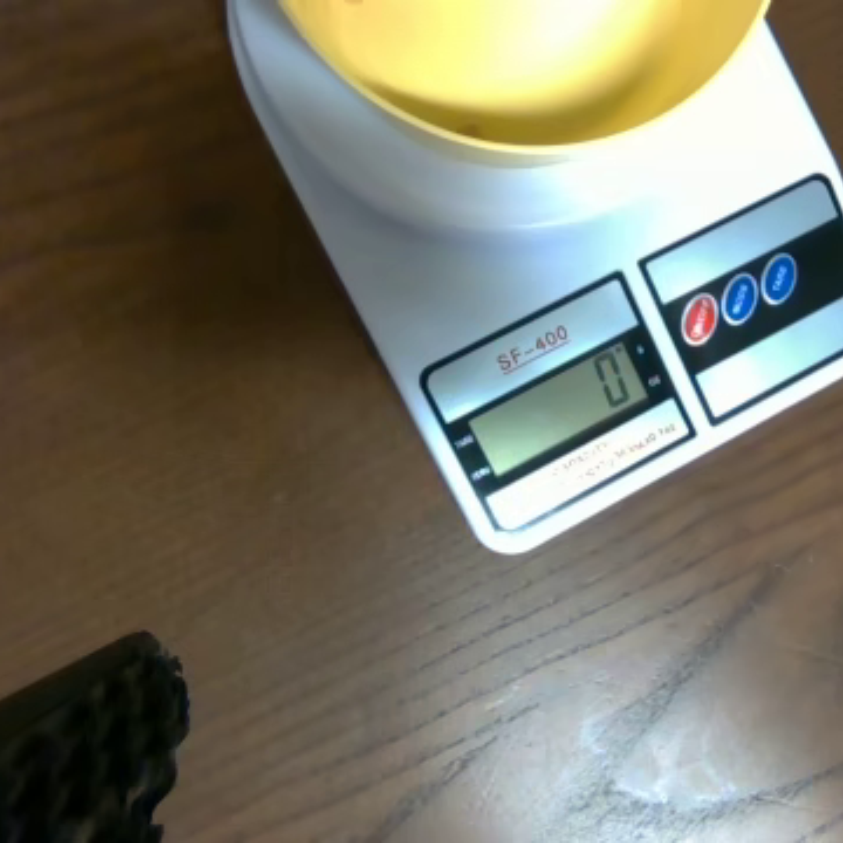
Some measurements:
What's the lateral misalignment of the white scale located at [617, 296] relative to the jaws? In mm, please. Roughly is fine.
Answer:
right: 24
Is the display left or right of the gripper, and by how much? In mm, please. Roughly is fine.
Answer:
right: 18
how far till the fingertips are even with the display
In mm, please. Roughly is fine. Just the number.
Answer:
138
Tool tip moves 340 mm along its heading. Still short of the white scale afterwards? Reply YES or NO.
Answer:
NO.
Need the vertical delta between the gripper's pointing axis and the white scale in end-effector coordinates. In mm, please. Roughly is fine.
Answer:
up: 6
